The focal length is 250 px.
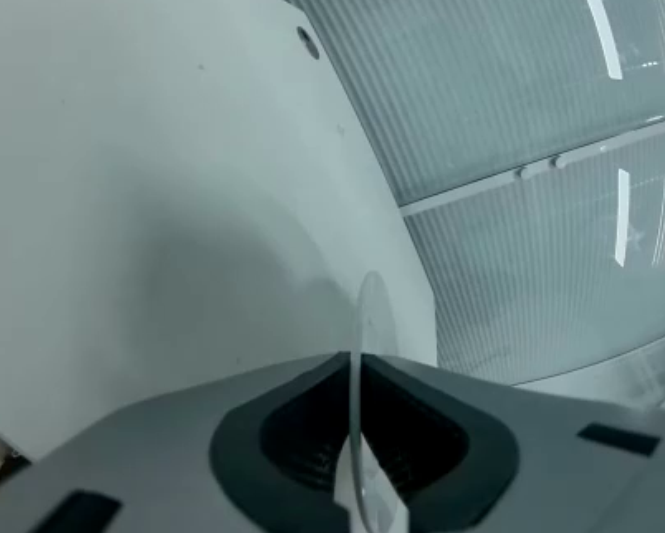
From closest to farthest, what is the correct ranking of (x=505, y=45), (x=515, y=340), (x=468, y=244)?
(x=505, y=45)
(x=468, y=244)
(x=515, y=340)

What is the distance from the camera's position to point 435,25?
0.367 metres

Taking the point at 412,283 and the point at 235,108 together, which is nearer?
the point at 235,108

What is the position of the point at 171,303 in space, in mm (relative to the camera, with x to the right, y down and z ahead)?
(-77, 19, 111)

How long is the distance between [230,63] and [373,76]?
0.444 metres

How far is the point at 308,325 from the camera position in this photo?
197mm

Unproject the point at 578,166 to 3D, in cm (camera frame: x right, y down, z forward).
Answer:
(64.4, -25.0, 44.5)

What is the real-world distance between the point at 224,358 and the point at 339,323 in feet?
0.414

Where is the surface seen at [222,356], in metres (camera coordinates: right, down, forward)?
(-0.059, 0.049, 0.128)

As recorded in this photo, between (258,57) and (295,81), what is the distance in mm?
67

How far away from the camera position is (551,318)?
2.495ft

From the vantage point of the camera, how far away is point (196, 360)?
4.53 inches

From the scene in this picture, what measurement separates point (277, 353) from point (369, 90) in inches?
23.35

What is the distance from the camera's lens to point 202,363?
0.117 meters

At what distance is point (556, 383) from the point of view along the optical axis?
0.991 m

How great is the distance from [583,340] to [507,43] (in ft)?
3.898

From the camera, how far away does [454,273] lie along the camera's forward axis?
756 millimetres

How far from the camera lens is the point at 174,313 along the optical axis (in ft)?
0.365

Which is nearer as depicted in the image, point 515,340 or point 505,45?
point 505,45

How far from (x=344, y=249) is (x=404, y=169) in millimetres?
430

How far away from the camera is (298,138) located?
0.813 feet

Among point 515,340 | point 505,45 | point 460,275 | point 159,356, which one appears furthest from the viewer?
point 515,340

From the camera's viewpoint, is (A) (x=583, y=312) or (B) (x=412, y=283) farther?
(A) (x=583, y=312)
